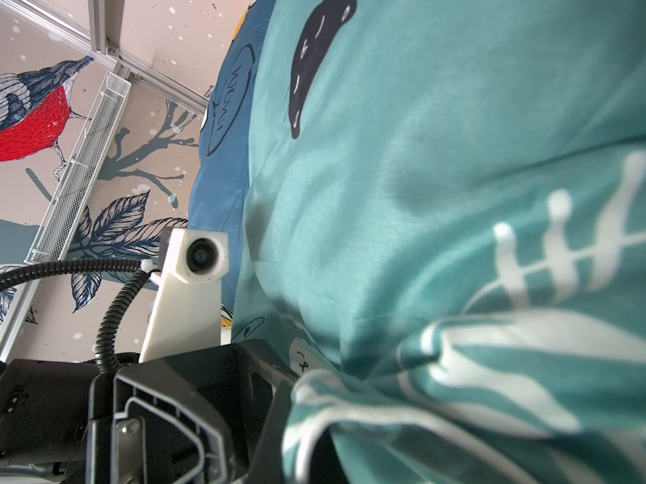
Query: If you measured from the camera, would the spot at (426, 166) or the spot at (36, 291) be closer? Return JSON.
Result: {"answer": "spot at (426, 166)"}
Query: 10 inches — is the spot at (36, 103) closer than that to the camera? Return JSON.
Result: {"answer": false}
Query: From the viewpoint of this shot, is the spot at (78, 157) under 10 inches away? Return JSON.
Result: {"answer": false}
Query: Is the spot at (477, 140) nearer to the point the photo was taken from than the spot at (254, 151)? Return JSON.
Result: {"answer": true}
Query: Depth of the spot at (292, 444) from the viewer in inches? Return JSON.
Result: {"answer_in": 2.6}
Query: Length of the straight line joining the spot at (36, 103) and the spot at (78, 157) in inches? Return JSON.
Result: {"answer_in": 5.9}
